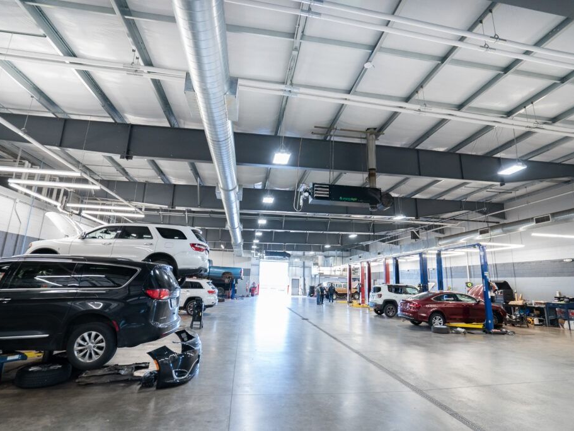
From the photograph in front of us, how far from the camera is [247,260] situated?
115 feet

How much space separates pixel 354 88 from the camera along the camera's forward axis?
6.17 m

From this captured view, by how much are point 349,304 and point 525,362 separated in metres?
17.7

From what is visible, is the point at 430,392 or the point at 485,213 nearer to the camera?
the point at 430,392

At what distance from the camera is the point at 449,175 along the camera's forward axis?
8511mm

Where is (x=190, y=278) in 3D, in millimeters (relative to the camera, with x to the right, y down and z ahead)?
(-4160, 2739, 12638)

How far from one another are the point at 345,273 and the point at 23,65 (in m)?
32.4

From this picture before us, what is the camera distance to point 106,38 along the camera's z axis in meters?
5.36

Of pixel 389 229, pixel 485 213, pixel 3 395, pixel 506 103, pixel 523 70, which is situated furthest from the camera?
pixel 389 229

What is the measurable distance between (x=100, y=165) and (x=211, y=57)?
934 centimetres

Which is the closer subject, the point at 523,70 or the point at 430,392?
the point at 430,392

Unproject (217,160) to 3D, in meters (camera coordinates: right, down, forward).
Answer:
(-1.65, -1.31, 6.91)

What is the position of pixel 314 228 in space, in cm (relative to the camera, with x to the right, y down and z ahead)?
(168, 79, 1696)

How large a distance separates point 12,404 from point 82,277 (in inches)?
63.9

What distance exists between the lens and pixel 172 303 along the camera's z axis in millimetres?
4875

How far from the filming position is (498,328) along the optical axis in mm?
10494

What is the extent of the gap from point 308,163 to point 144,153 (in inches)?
173

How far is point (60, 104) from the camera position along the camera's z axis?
24.6 ft

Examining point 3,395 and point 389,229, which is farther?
point 389,229

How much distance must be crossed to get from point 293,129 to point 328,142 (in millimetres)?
1111

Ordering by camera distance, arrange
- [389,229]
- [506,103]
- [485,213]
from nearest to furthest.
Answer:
[506,103] < [485,213] < [389,229]

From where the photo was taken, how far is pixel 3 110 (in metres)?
7.89

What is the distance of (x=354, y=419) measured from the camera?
10.5 feet
